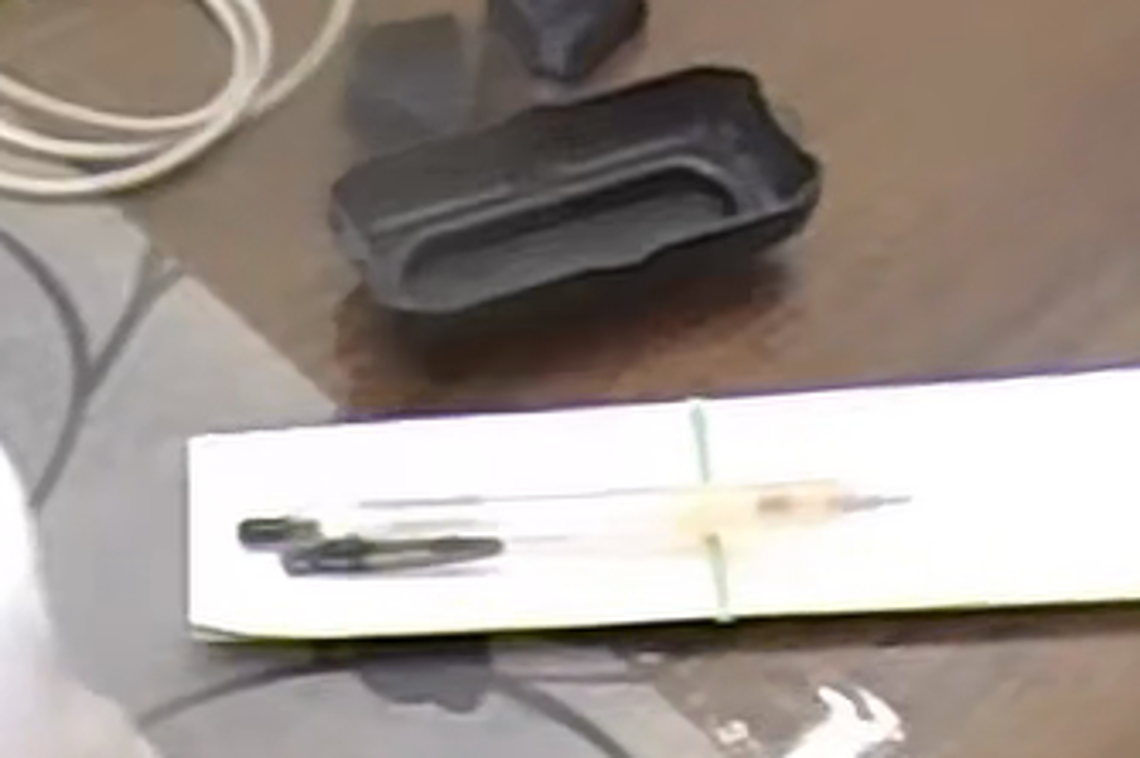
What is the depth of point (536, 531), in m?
0.454
